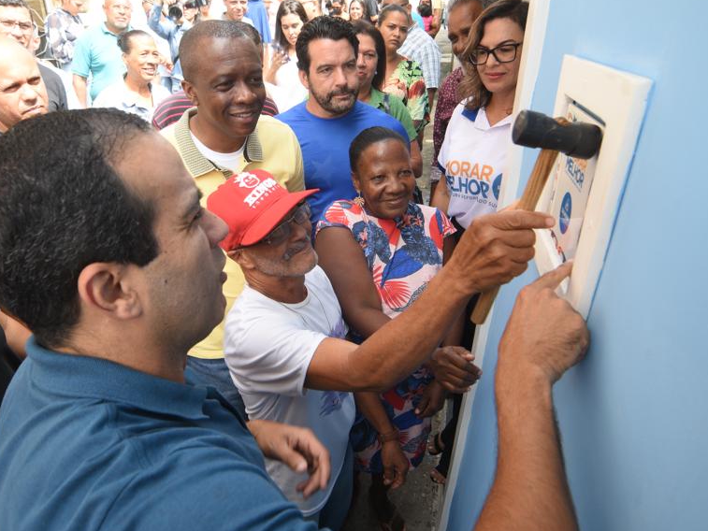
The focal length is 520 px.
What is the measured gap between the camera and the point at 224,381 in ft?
6.32

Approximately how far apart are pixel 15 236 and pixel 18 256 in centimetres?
3

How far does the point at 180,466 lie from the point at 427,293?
593mm

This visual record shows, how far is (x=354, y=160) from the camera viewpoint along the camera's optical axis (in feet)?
7.15

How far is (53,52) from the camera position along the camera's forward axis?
219 inches

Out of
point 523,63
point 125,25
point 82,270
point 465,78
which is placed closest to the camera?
point 82,270

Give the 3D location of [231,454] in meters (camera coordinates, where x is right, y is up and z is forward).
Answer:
(-0.19, -0.29, 0.78)

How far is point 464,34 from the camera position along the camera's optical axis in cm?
330

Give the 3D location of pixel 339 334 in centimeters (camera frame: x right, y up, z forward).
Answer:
(-5, -24, 183)

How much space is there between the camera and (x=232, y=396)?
1.94 metres

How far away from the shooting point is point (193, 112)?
230 centimetres

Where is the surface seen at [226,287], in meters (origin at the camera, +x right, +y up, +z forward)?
(-0.47, -0.08, 1.91)

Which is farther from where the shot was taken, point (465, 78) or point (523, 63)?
point (465, 78)

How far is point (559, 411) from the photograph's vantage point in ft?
3.21

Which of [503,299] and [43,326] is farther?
[503,299]

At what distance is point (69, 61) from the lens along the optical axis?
18.4 feet

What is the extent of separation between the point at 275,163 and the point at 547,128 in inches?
65.0

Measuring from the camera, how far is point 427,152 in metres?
7.02

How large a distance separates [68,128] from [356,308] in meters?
1.23

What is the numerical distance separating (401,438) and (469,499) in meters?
0.65

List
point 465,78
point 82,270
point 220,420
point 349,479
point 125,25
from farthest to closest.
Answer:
point 125,25, point 465,78, point 349,479, point 220,420, point 82,270

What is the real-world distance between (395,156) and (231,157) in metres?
0.68
